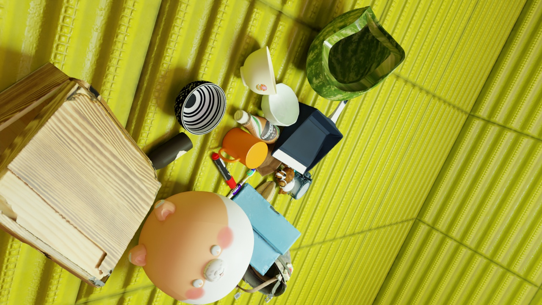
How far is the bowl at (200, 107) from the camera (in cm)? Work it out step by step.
Endpoints: (200, 80), (200, 134)
True size: about 12.1 cm
Size in the image = 134 - 80 = 54 px
Focal length: about 390 px
Depth = focal length * true size / size in the image = 390 * 12.1 / 54 = 87.4 cm
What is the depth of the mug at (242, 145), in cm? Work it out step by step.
Endpoints: (223, 138), (265, 159)
True size: about 12.2 cm
Size in the image = sqrt((265 - 223)^2 + (159 - 138)^2) = 47 px
Depth = focal length * true size / size in the image = 390 * 12.2 / 47 = 101.2 cm
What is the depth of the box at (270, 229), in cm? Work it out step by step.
Endpoints: (232, 197), (288, 251)
True size: about 23.1 cm
Size in the image = sqrt((288 - 232)^2 + (251 - 197)^2) = 78 px
Depth = focal length * true size / size in the image = 390 * 23.1 / 78 = 115.5 cm
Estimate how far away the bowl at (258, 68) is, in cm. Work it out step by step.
Endpoints: (265, 46), (265, 95)
True size: about 11.8 cm
Size in the image = 95 - 46 = 49 px
Depth = focal length * true size / size in the image = 390 * 11.8 / 49 = 93.9 cm
